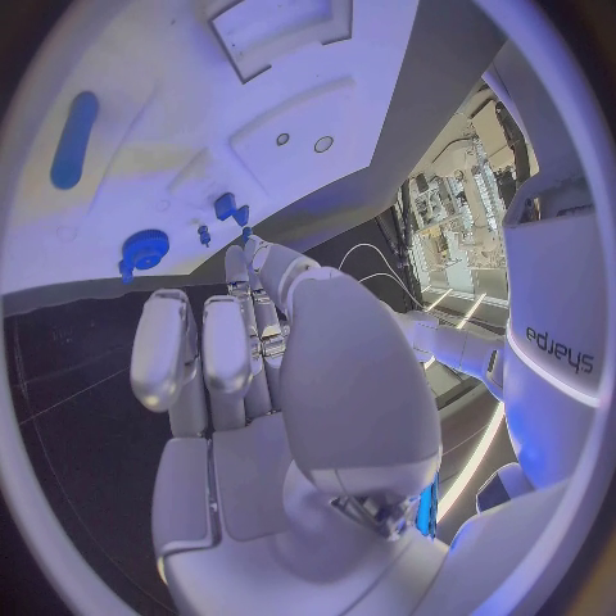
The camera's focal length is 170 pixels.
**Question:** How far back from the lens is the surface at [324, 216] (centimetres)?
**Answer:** Close to 41 cm.

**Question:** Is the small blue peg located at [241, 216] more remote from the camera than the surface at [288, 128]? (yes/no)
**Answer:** Yes

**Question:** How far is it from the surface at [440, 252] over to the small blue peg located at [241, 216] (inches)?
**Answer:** I'd say 131 in.

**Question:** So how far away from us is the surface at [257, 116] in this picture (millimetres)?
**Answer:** 100 mm or so.

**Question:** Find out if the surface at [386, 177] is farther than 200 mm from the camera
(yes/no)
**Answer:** Yes

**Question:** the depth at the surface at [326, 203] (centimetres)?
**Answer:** Its depth is about 34 cm.

